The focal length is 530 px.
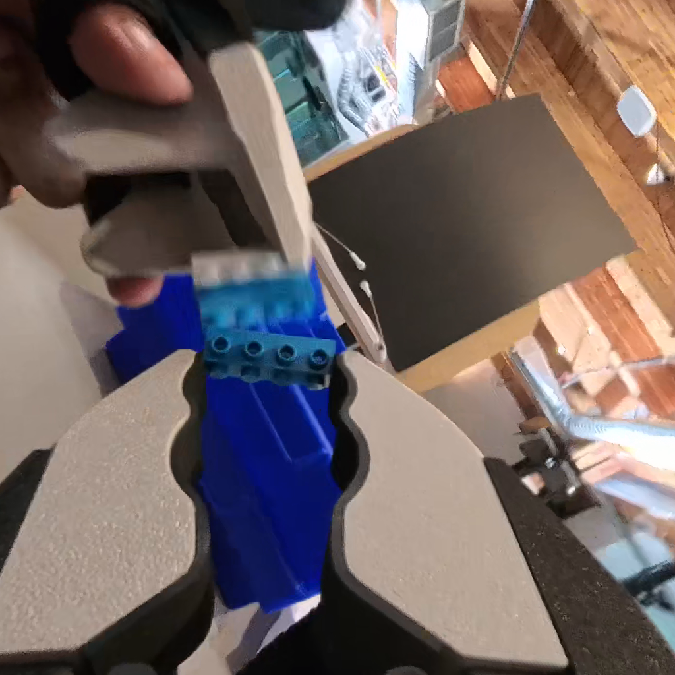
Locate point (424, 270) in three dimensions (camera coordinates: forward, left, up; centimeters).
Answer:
(73.5, -10.4, 8.0)

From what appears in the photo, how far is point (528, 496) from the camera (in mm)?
89

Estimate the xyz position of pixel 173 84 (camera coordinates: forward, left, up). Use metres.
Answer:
(0.135, 0.043, 0.061)

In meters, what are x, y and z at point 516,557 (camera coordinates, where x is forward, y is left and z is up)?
(0.077, -0.025, -0.032)

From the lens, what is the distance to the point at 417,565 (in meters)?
0.073

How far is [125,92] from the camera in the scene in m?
0.135

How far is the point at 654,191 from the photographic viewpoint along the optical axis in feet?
14.870

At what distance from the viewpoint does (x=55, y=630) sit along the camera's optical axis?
0.186ft

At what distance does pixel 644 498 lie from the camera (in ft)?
16.885

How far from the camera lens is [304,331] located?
22.43 inches

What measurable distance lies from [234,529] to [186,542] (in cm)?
22.8

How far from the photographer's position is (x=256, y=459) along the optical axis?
0.948ft

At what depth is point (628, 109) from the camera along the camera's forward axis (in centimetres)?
361.8
